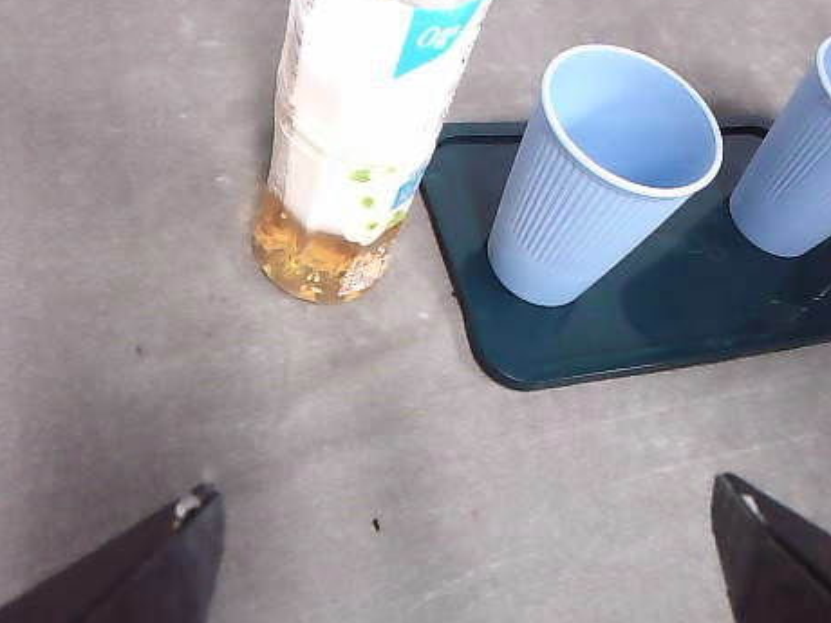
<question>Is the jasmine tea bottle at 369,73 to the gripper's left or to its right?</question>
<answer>Left</answer>
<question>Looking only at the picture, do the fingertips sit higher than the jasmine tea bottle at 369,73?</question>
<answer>No</answer>
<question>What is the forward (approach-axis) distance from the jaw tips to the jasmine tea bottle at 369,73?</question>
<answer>6.4 in</answer>
